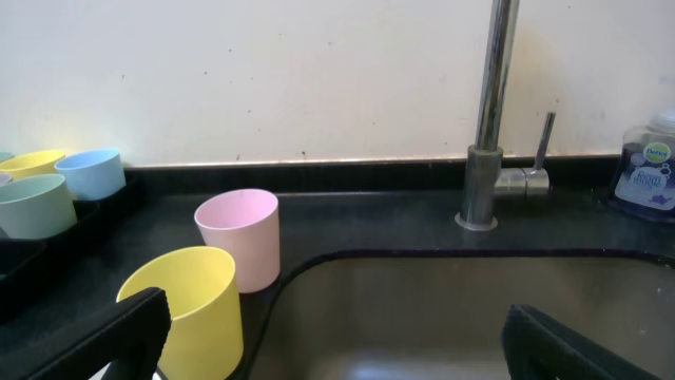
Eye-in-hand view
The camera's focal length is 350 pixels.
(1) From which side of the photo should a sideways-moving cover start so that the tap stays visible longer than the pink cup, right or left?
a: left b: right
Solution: a
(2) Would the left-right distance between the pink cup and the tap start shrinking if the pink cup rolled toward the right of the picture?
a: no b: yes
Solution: b
